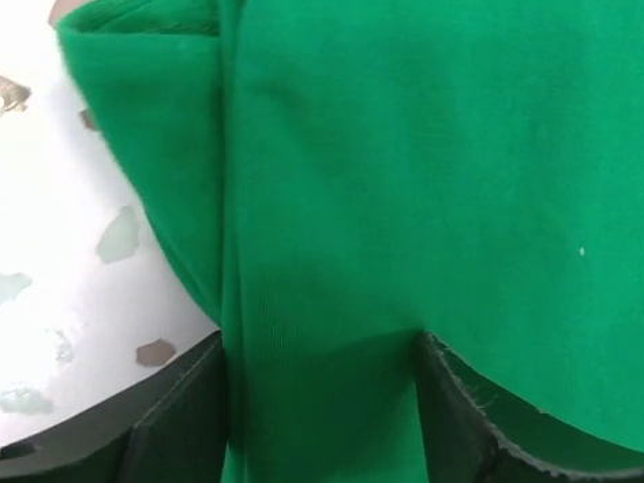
What's the distance to the surface at <382, 266> from the camera position in centimetres? Roughly is fine. Answer: 14 cm
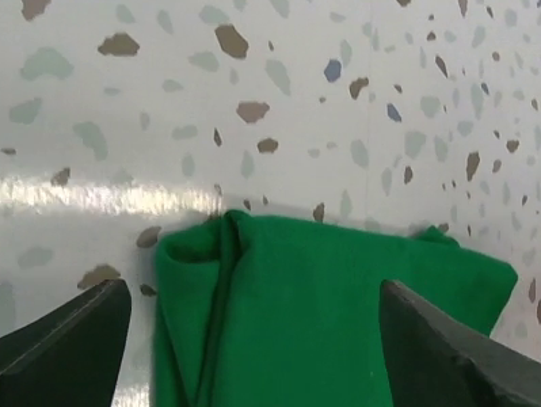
What's the distance to the surface at <10, 84> from the camera position in centimetres? Roughly is fine. Answer: 22 cm
